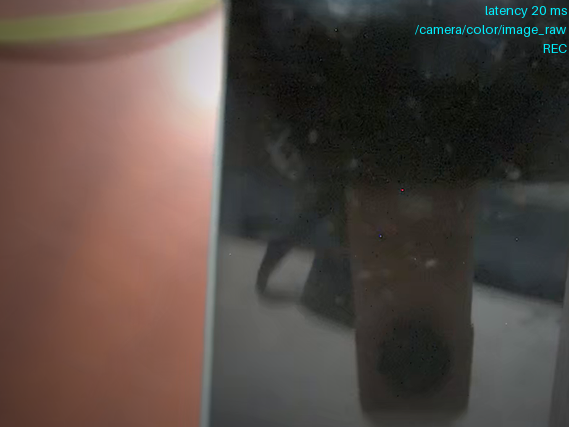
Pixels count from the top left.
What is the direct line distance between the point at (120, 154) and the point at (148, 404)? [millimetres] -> 53 mm
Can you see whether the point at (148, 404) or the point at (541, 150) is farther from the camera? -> the point at (148, 404)
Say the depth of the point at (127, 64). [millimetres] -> 134 mm
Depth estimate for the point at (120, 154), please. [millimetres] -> 124 mm
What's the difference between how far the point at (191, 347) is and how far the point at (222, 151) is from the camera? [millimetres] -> 20 mm
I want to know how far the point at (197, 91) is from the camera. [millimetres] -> 126 mm
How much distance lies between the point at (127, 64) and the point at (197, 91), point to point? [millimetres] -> 19 mm
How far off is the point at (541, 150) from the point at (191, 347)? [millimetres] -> 73 mm
